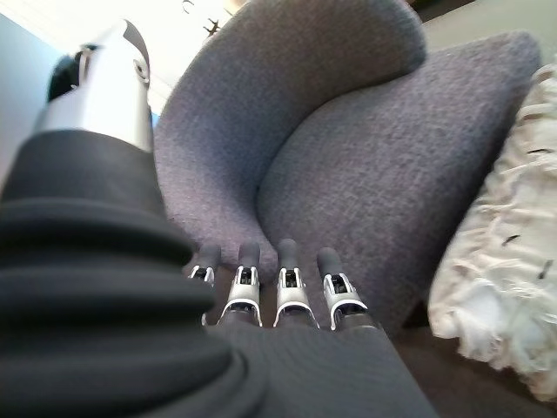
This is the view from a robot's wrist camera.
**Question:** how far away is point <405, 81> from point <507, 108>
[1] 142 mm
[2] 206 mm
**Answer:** 2

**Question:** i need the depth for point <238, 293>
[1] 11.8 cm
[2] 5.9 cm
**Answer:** 1

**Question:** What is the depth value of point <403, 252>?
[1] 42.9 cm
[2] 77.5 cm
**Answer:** 1

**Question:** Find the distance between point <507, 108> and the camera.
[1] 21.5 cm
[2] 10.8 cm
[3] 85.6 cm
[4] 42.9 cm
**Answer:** 4

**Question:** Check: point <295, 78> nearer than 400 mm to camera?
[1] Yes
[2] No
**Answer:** 2

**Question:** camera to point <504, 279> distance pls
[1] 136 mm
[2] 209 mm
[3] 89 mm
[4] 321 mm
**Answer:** 4

